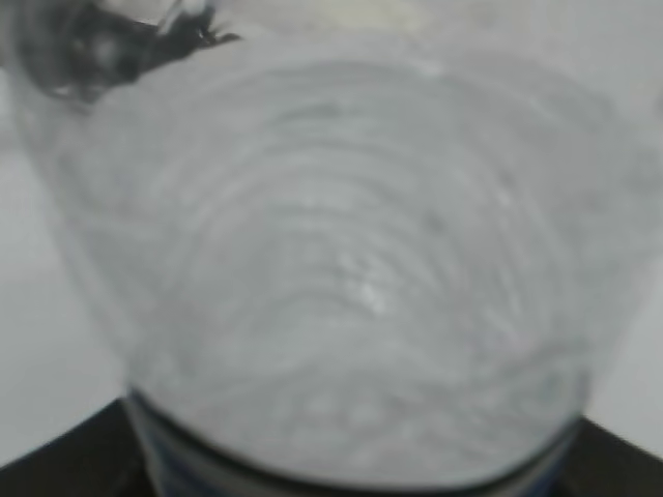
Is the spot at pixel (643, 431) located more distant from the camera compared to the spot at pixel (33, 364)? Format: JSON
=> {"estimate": false}
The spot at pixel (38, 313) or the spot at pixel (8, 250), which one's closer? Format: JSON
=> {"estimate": "spot at pixel (38, 313)"}
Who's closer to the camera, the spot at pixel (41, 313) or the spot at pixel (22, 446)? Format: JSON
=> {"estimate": "spot at pixel (22, 446)"}
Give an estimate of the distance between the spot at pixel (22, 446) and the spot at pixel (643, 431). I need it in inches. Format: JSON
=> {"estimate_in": 11.1}
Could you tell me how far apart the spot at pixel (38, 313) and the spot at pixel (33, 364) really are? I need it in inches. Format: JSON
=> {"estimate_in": 1.6}
